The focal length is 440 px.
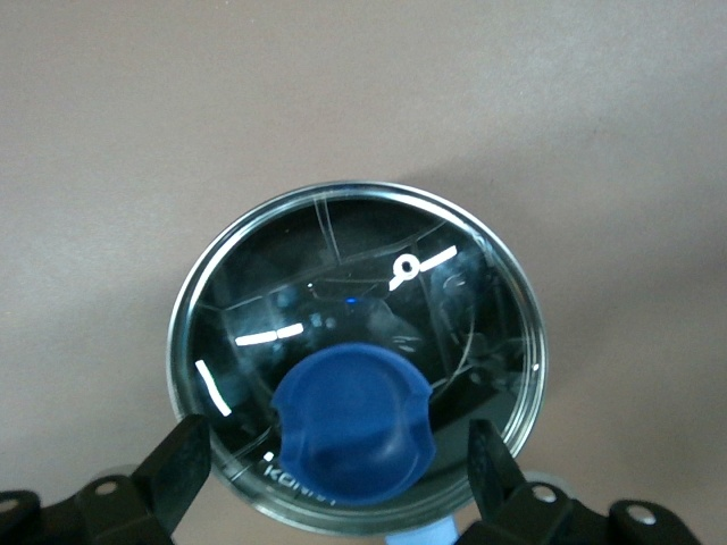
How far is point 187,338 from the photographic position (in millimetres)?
198

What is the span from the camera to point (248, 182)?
0.879 ft

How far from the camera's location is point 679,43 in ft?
0.828

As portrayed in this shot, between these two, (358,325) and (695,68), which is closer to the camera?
(358,325)

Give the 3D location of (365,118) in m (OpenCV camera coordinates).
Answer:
(-0.001, -0.094, 0.261)

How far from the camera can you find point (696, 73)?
10.05 inches

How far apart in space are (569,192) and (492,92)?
77mm

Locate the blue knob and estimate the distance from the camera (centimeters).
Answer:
[353, 422], 15.3 centimeters

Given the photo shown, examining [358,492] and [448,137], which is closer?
[358,492]

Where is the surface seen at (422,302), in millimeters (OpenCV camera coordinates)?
(26, 12, 210)

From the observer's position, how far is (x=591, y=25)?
25.1 centimetres

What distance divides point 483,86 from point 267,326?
0.184 metres

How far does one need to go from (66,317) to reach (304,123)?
0.199m

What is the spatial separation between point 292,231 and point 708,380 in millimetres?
289

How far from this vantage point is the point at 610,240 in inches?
10.75

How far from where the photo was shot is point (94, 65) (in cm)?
25.6

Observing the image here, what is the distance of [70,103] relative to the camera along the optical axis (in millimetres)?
260

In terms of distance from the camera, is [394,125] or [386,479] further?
[394,125]
